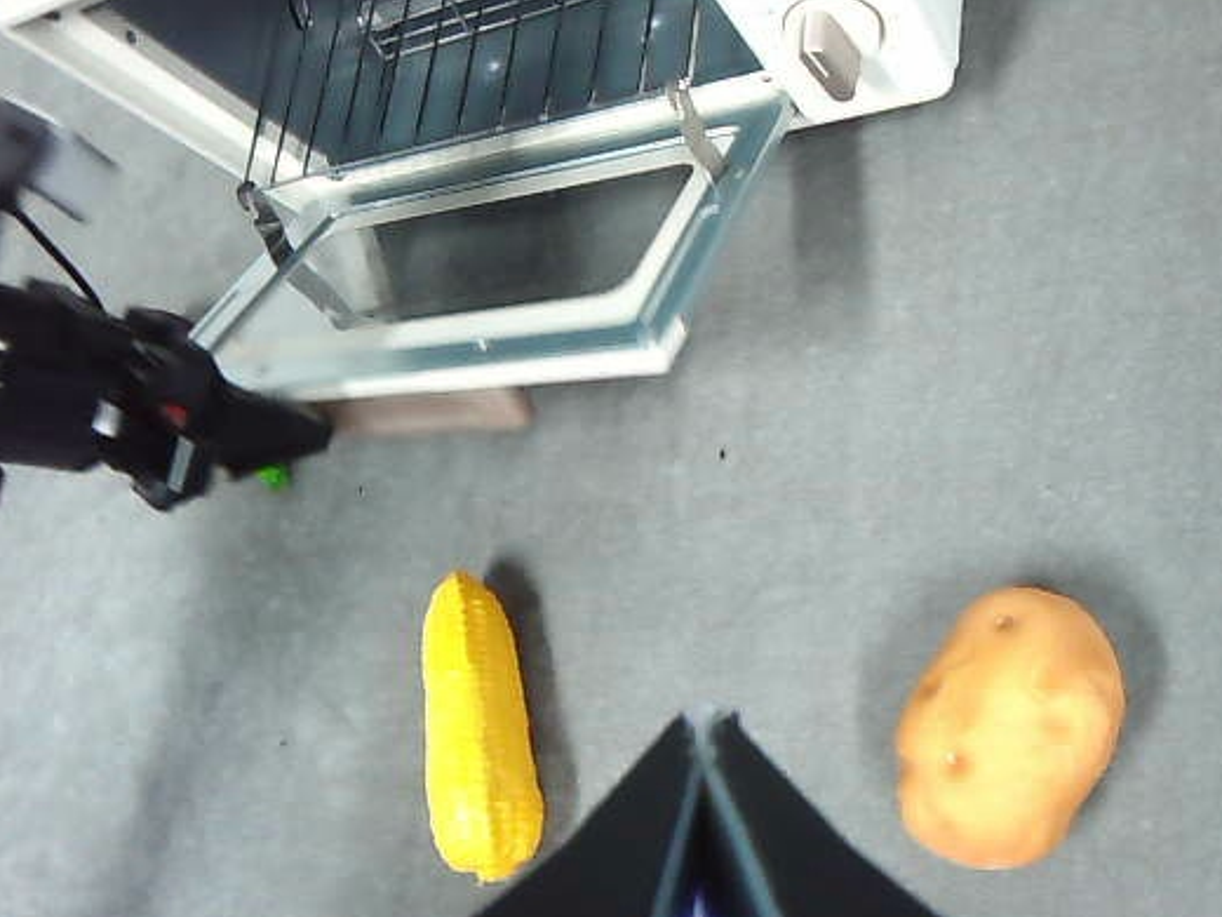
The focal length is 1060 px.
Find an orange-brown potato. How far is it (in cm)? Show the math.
Pixel: (1009, 725)
Endpoints: (936, 852), (1082, 608)
Size in the image = √((1082 − 936)² + (852 − 608)²) = 284 px
True size ≈ 9.2 cm
Distance from the camera = focal length × true size ÷ size in the image = 1060 × 9.2 ÷ 284 = 34.3 cm
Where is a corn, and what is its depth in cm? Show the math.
Pixel: (487, 807)
Endpoints: (444, 579), (498, 877)
Size in the image = √((498 − 444)² + (877 − 579)²) = 303 px
True size ≈ 13.2 cm
Distance from the camera = focal length × true size ÷ size in the image = 1060 × 13.2 ÷ 303 = 46.2 cm
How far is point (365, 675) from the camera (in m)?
0.53
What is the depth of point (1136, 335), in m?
0.39
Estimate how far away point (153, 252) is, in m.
0.71
